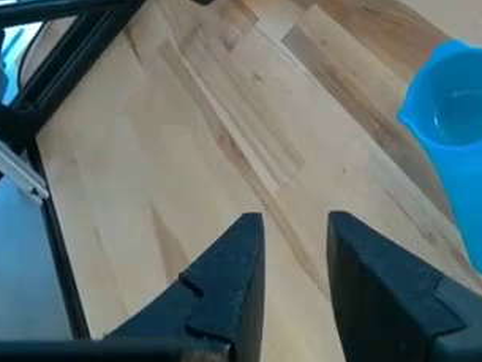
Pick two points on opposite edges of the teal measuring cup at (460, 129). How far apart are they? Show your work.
Actual span ≈ 12.4 cm
Endpoints: (457, 41), (465, 245)
Span in pixels = √((465 - 457)² + (245 - 41)²) = 204 px
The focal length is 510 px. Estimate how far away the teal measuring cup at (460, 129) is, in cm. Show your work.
Distance = focal length · actual span / span in pixels = 510 · 12.4 / 204 = 31.0 cm
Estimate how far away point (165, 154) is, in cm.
50.5
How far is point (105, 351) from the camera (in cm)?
3.5
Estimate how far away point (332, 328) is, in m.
0.342
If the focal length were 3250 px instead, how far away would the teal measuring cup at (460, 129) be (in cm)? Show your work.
Distance = focal length · actual span / span in pixels = 3250 · 12.4 / 204 = 197.5 cm
